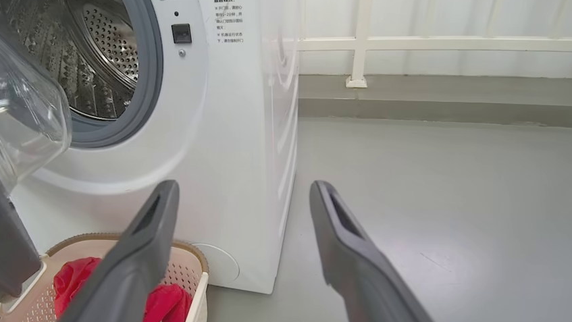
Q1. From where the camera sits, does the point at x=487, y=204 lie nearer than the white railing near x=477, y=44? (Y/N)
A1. Y

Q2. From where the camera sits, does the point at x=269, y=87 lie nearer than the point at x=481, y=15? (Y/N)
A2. Y

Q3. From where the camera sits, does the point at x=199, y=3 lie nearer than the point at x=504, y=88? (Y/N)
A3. Y

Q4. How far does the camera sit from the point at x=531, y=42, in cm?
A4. 105.9

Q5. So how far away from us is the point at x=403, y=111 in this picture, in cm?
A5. 108.5

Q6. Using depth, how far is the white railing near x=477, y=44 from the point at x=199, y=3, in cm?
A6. 102.0

